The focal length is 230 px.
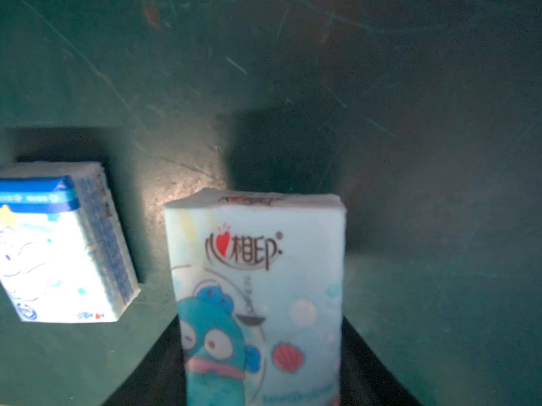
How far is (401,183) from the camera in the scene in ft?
0.340

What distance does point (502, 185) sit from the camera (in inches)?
4.06

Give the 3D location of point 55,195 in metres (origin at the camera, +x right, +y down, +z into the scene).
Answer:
(-0.083, -0.003, 0.081)

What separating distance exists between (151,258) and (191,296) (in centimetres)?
7.4

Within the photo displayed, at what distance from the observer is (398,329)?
139 mm

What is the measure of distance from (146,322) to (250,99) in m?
0.145

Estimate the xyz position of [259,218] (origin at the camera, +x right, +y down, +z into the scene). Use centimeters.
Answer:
(-0.3, 0.4, 6.0)

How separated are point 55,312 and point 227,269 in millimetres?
108

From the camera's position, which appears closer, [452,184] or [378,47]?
[378,47]

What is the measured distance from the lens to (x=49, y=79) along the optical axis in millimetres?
87

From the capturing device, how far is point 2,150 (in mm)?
99

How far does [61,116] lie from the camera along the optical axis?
9.3 cm

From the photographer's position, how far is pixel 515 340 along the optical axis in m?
0.139

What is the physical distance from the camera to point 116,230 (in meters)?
0.107

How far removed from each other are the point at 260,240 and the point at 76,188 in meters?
0.079

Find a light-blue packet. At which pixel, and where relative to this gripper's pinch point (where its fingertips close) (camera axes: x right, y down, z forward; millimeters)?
(258, 281), offset (4, -26, -34)

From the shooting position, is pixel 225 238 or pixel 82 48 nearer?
pixel 225 238

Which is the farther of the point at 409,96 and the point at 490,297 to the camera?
the point at 490,297
